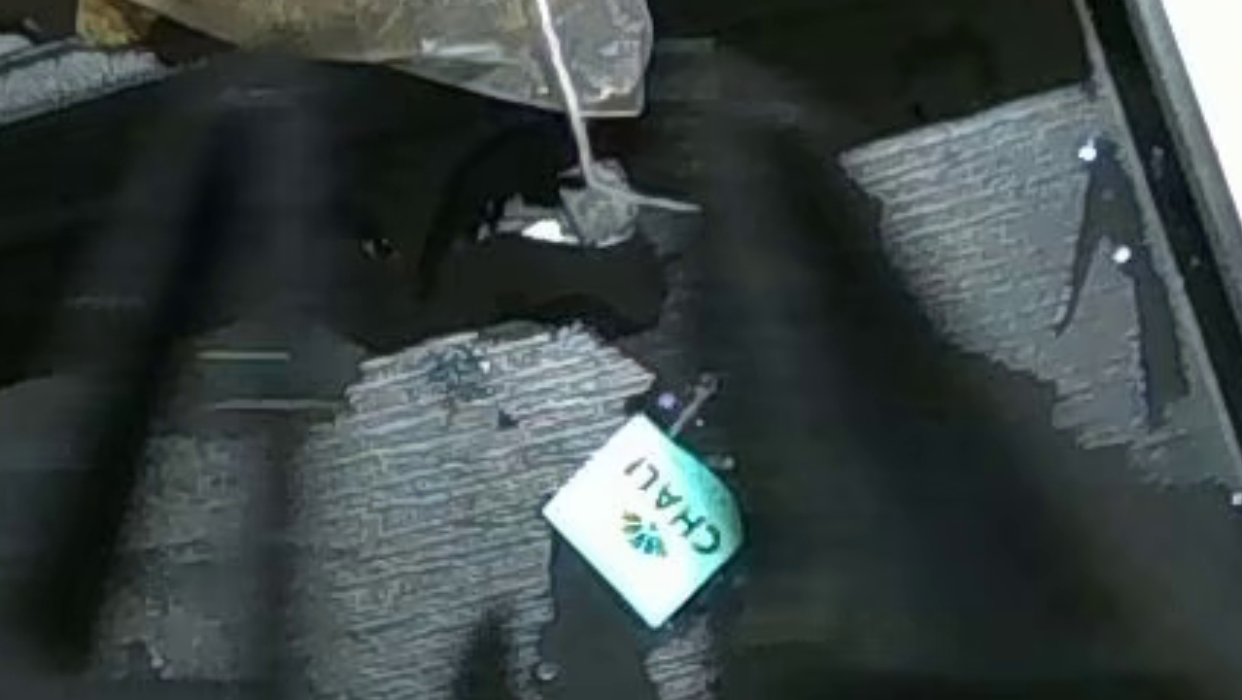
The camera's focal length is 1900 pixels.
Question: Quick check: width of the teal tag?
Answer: around 2.0 cm

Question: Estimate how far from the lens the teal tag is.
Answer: around 23.1 cm

